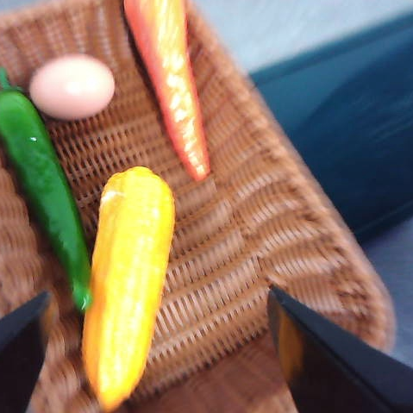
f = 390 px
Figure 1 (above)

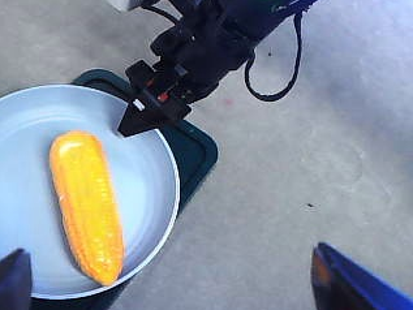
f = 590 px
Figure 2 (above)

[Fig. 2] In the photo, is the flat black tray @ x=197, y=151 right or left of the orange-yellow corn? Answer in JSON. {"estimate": "right"}
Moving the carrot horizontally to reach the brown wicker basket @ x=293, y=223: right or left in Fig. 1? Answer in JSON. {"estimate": "right"}
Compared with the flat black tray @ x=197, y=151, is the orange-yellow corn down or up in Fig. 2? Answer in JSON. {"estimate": "down"}
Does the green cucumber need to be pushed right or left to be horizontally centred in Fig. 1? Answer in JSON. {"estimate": "right"}
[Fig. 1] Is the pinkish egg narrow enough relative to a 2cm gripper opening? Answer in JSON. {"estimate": false}
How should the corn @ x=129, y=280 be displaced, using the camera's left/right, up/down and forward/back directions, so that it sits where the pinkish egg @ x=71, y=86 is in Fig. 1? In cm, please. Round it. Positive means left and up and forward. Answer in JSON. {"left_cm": 4, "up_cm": 12, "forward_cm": 5}
